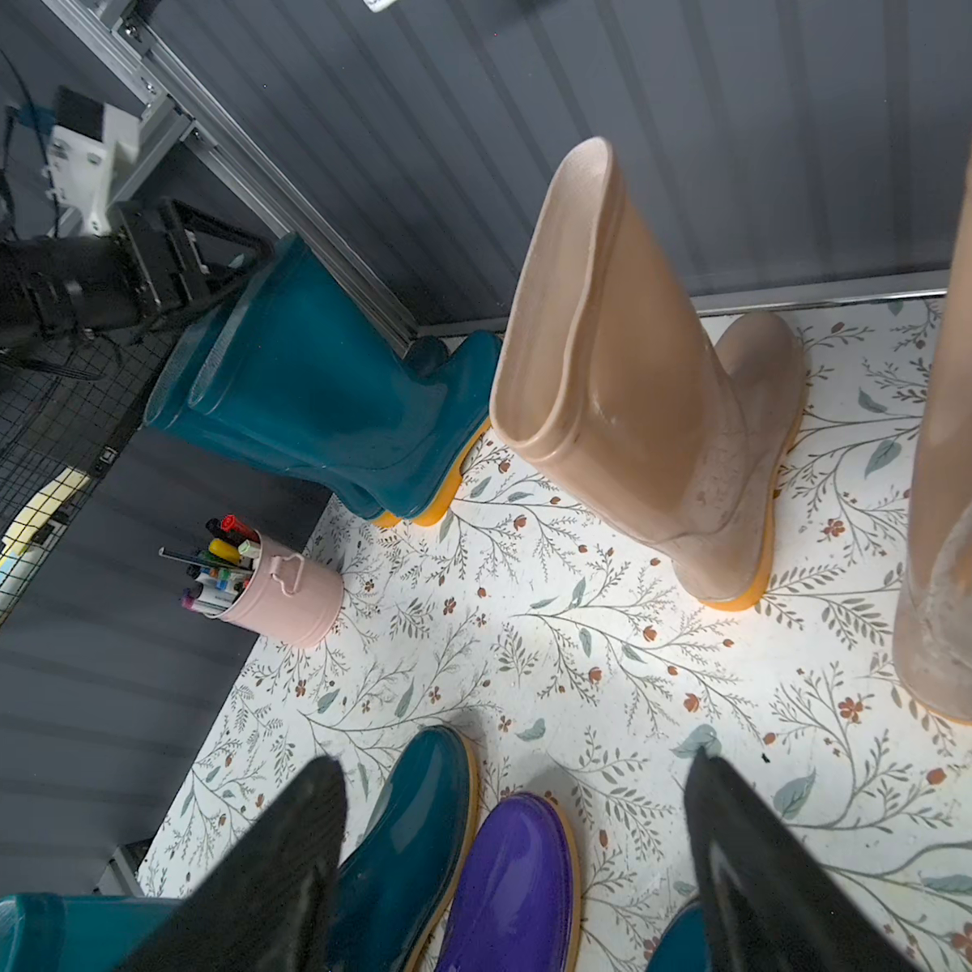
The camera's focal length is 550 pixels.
1. Which one is less deep in the scene, the dark teal rain boot near (398, 879) or the pink pen cup?
Options: the pink pen cup | the dark teal rain boot
the dark teal rain boot
2. How wide is the pink pen cup where the fingers would close on it?
Options: 20.8 cm | 10.3 cm
10.3 cm
